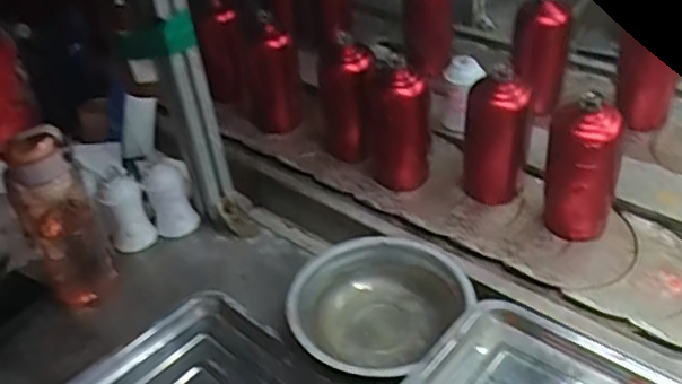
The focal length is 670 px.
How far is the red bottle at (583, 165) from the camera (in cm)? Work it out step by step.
Edges: (592, 90), (573, 240)
Physical size ≈ 17.8 cm
Apparent size = √((592 - 573)² + (240 - 90)²) = 151 px
Depth = focal length × physical size / apparent size = 670 × 17.8 / 151 = 79.0 cm
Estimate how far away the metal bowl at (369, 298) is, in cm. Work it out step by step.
Edges: (285, 300), (477, 300)
Physical size ≈ 21.7 cm
Apparent size = 477 - 285 = 192 px
Depth = focal length × physical size / apparent size = 670 × 21.7 / 192 = 75.7 cm
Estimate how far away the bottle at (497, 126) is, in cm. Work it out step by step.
Edges: (503, 65), (491, 205)
Physical size ≈ 17.9 cm
Apparent size = √((503 - 491)² + (205 - 65)²) = 141 px
Depth = focal length × physical size / apparent size = 670 × 17.9 / 141 = 85.1 cm
